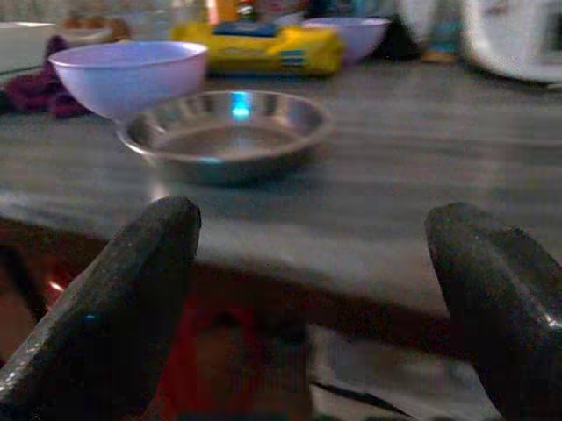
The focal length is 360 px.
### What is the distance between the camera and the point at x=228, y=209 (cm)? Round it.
19 centimetres

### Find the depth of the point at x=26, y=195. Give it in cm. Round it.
21 centimetres

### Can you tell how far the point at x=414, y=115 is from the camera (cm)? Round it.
32 centimetres

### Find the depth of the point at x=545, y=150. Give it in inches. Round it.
10 inches

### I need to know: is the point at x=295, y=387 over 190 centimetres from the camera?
no

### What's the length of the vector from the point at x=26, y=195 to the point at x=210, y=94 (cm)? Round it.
15 centimetres

